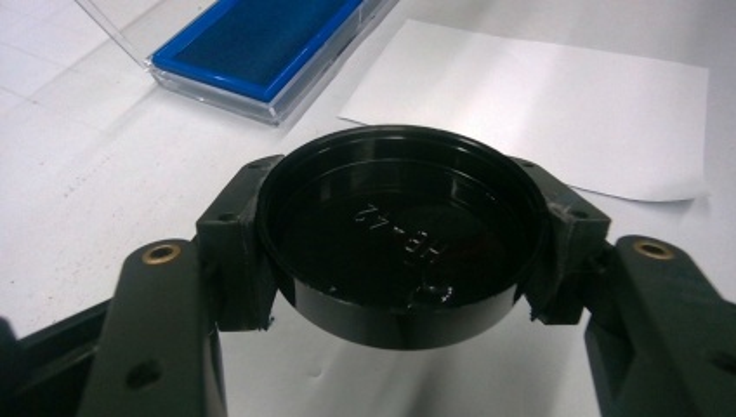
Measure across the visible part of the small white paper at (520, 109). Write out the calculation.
Real size: about 15.1 cm
Edges: (360, 84), (705, 139)
Size in pixels = sqrt((705 - 360)^2 + (139 - 84)^2) = 349 px
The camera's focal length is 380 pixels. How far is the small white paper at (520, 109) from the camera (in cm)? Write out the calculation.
Distance = focal length * real size / size in pixels = 380 * 15.1 / 349 = 16.4 cm
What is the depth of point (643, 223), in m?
0.136
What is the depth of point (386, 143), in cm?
9.0
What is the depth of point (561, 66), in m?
0.184
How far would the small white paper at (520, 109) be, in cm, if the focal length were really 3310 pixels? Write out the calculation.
Distance = focal length * real size / size in pixels = 3310 * 15.1 / 349 = 143.2 cm
